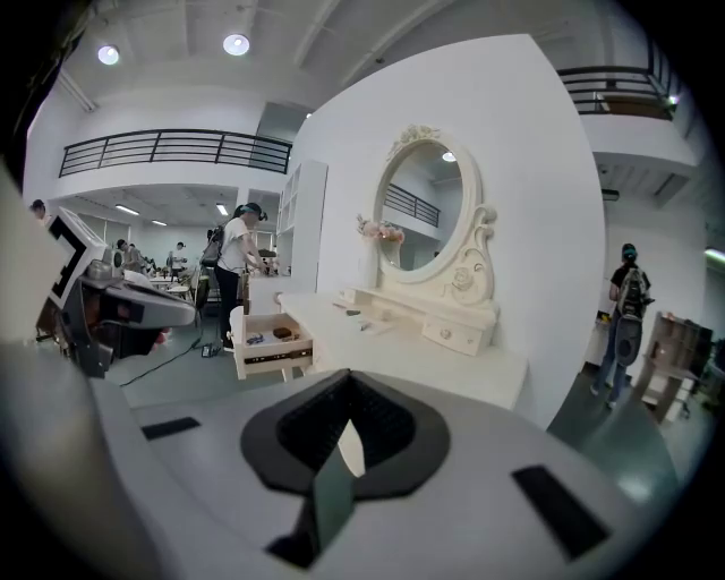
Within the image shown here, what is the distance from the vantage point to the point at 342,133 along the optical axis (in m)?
1.171

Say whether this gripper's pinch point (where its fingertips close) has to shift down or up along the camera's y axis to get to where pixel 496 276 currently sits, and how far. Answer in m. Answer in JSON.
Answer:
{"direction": "up", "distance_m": 0.094}

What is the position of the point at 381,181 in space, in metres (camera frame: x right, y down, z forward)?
(0.139, -0.554, 0.781)

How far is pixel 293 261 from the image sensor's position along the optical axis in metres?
1.439

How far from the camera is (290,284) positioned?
57.54 inches

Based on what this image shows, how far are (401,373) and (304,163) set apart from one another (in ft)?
5.639

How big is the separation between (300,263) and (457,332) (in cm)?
135.4

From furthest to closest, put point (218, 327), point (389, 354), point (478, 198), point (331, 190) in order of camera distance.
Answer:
point (218, 327), point (331, 190), point (478, 198), point (389, 354)

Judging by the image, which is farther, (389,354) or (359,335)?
(359,335)

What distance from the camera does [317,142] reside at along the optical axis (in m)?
1.691

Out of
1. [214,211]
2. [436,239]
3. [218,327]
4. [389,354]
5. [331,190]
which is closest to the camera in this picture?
[389,354]

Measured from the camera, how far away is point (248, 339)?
0.618 m

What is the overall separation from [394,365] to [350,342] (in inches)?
5.26

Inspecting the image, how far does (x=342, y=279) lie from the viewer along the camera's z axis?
3.868ft

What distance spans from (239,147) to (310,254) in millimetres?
3449

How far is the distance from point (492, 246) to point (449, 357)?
14.24 inches

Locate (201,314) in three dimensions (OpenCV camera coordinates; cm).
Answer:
(-234.8, 36.7, 210.8)

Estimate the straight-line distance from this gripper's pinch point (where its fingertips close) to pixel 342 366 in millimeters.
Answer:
240

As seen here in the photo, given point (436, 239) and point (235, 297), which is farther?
point (235, 297)

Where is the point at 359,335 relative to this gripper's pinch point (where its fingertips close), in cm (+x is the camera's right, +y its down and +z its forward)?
(2.3, 7.5, 36.6)

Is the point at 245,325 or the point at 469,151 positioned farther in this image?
the point at 245,325

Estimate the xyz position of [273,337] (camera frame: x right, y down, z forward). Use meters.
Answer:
(-0.342, 0.199, 0.679)

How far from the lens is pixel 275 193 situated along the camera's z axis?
3.060m

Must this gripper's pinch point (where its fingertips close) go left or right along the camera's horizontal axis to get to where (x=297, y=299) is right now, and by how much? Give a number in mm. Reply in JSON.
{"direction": "left", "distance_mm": 274}

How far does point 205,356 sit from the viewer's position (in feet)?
4.234

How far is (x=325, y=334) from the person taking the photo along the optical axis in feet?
1.517

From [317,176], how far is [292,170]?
189.4cm
